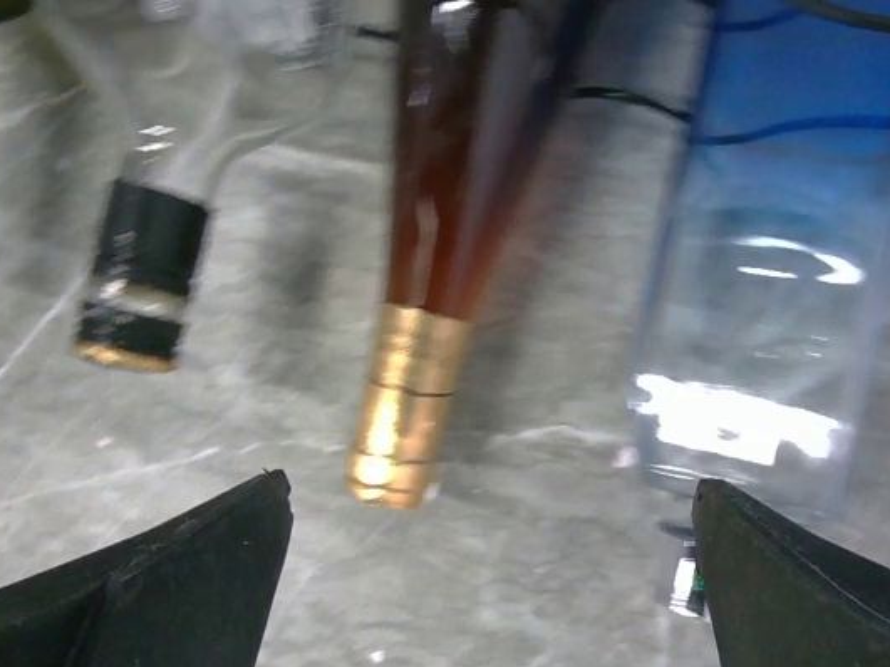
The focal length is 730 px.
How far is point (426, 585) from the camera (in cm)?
27.6
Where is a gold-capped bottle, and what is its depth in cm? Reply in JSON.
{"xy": [490, 51], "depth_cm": 20.5}
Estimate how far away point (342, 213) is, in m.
0.270
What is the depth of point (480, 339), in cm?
27.0
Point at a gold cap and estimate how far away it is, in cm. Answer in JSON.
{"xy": [421, 342], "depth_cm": 22.1}
